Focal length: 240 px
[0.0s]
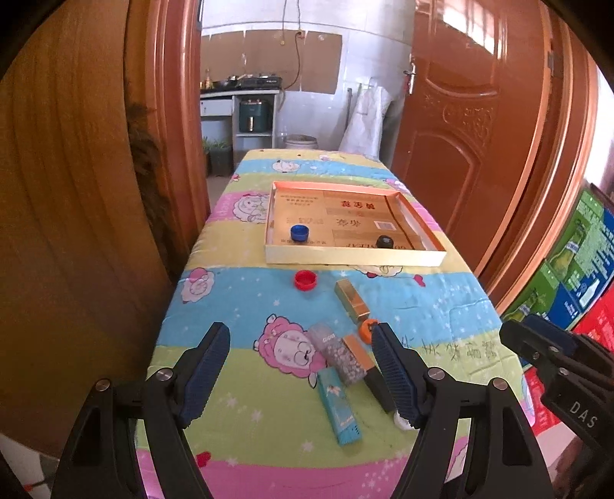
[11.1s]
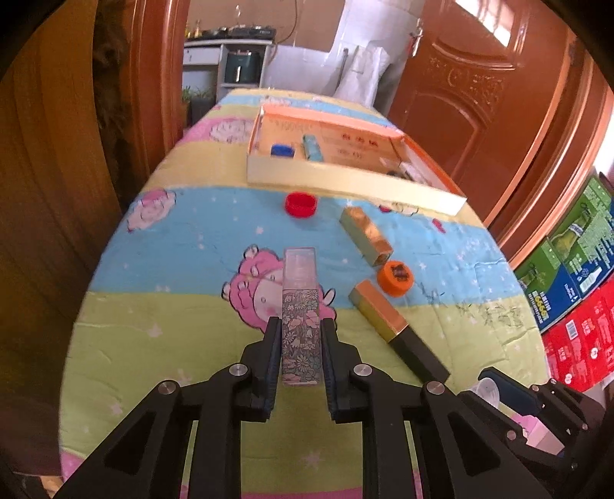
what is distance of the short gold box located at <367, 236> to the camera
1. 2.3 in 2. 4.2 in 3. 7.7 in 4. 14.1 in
3
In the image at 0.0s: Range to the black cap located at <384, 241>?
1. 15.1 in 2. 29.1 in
1
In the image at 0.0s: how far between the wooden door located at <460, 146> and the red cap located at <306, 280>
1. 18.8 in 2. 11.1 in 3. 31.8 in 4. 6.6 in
3
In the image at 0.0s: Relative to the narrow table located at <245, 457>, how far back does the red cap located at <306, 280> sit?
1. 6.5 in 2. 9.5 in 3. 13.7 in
1
